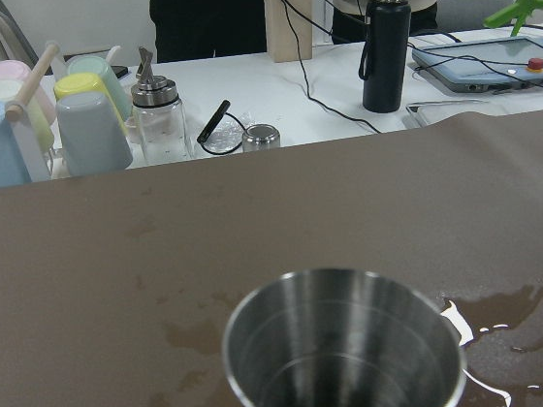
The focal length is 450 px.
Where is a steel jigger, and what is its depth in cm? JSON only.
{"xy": [343, 353], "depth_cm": 20.6}
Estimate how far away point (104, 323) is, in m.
0.315
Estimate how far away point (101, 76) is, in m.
0.573
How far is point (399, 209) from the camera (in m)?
0.411
